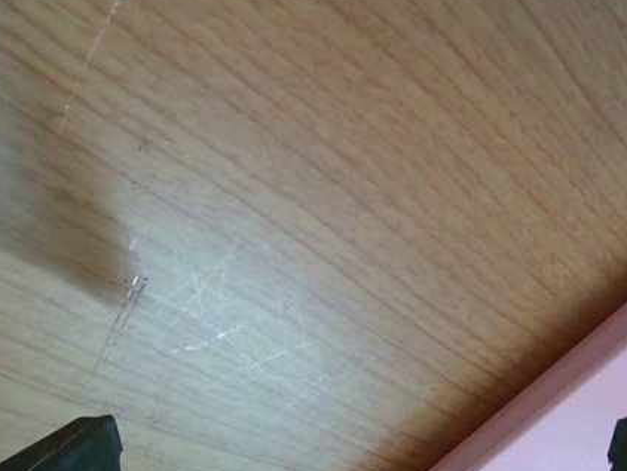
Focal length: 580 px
**Question:** Is the surface at (256, 174) nearer than 22 cm to the camera or not? Answer yes or no.
**Answer:** yes

**Question:** Is the surface at (115, 229) nearer than 7.1 cm to the camera or not? Answer yes or no.
**Answer:** no

**Question:** Is the surface at (577, 355) nearer than 30 cm to the camera or not? Answer yes or no.
**Answer:** yes

**Question:** Is the surface at (456, 162) nearer than 20 cm to the camera or not? Answer yes or no.
**Answer:** yes

**Question:** Is the surface at (378, 180) nearer than 25 cm to the camera or not? Answer yes or no.
**Answer:** yes

